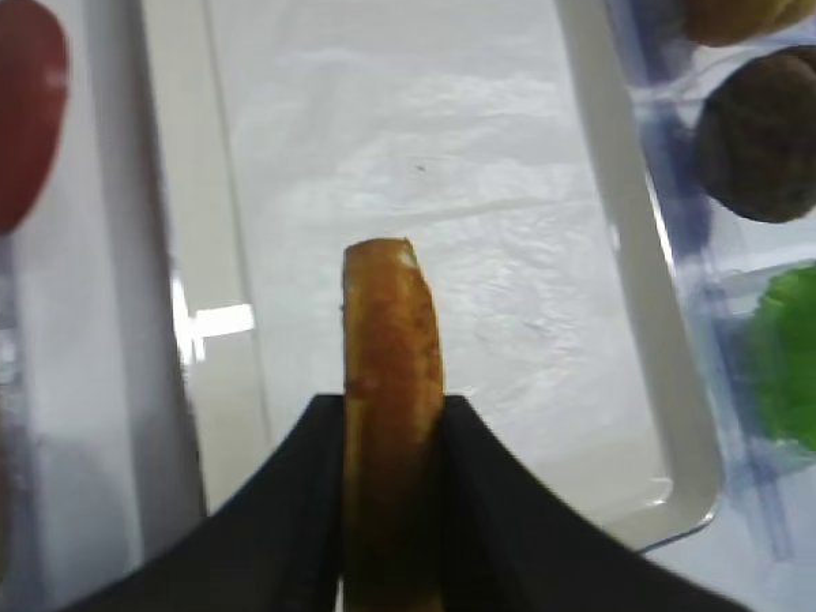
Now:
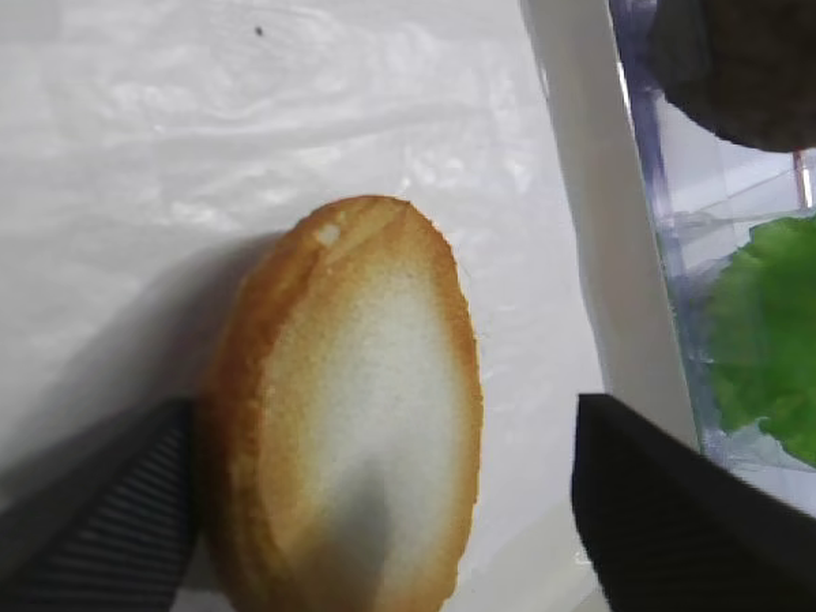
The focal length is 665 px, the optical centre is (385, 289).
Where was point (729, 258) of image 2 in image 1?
[757, 301]
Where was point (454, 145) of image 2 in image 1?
[530, 221]
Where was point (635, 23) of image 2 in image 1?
[683, 146]
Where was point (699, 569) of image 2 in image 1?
on the gripper
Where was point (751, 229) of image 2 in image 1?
[770, 279]
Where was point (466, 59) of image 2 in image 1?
[541, 174]
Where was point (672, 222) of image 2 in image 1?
[717, 280]
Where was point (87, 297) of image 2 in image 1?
[335, 282]
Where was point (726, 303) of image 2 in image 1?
[759, 335]
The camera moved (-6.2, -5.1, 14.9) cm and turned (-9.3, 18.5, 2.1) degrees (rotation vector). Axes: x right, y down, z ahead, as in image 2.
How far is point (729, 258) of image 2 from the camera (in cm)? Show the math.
In image 1: (757, 301)
Lens distortion: small
Corrected for the turn = (757, 301) rotated by (9.3, -18.5, -2.1) degrees = (511, 188)
Parallax in x = 511 - 729 = -218 px
Pixels from centre = 511 - 385 = 126 px
Depth = (focal length * move right - pixels from centre * move ahead) / parallax = (665 * (-6.2) - 126 * 14.9) / (-218) = (-4123 - 1877.4) / (-218) = -6000.4 / (-218) = 27.5 cm
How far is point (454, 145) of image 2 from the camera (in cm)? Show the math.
In image 1: (530, 221)
Lens distortion: small
Corrected for the turn = (530, 221) rotated by (9.3, -18.5, -2.1) degrees = (309, 109)
Parallax in x = 309 - 454 = -145 px
Pixels from centre = 309 - 385 = -76 px
Depth = (focal length * move right - pixels from centre * move ahead) / parallax = (665 * (-6.2) - (-76) * 14.9) / (-145) = (-4123 - (-1132.4)) / (-145) = -2990.6 / (-145) = 20.6 cm
